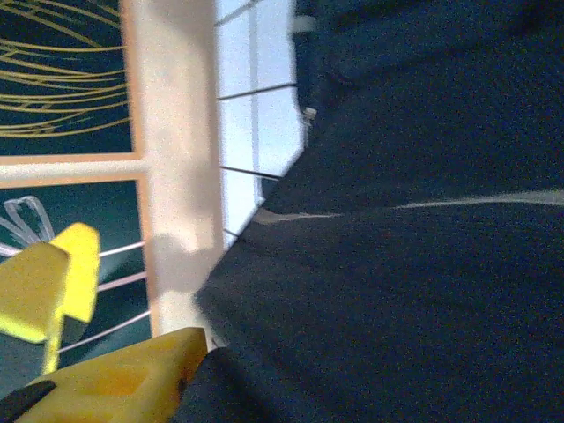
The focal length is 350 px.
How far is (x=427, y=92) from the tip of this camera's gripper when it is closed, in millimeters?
135

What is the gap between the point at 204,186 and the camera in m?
0.615

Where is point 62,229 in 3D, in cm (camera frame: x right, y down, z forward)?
(-32.6, 2.1, 51.2)

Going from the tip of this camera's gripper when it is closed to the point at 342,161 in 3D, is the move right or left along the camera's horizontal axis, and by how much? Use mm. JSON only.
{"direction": "right", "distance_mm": 30}

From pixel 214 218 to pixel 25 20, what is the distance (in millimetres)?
377

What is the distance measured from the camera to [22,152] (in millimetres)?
471

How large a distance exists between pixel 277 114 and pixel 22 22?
360mm

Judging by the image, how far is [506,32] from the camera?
145mm

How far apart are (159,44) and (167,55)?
0.064 feet

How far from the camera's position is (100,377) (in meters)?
0.069

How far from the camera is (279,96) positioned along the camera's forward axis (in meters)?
0.382

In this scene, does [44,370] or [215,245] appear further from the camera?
[215,245]

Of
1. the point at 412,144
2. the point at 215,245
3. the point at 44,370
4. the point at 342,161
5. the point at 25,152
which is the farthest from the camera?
the point at 215,245

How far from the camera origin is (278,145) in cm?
39.6

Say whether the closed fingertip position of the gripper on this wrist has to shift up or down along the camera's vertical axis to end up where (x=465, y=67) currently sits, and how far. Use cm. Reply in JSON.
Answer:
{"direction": "up", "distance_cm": 10.0}

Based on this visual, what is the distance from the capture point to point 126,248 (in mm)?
566

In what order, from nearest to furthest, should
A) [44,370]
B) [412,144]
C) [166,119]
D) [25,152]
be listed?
[44,370]
[412,144]
[25,152]
[166,119]

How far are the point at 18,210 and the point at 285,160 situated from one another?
1.259 ft

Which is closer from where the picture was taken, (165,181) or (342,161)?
(342,161)

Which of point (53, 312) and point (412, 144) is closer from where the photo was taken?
point (53, 312)

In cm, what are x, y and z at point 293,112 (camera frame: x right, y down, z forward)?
(1.3, -10.8, 36.5)

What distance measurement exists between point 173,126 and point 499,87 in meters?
0.512

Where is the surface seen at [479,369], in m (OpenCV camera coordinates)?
(0.041, 0.032, 0.070)

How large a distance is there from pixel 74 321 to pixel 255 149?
0.290 metres

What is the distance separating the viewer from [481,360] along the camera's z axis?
71mm

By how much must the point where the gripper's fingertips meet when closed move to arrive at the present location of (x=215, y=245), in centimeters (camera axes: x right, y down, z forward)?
(-12.6, 2.2, 55.6)

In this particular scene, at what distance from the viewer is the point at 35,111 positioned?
0.470 metres
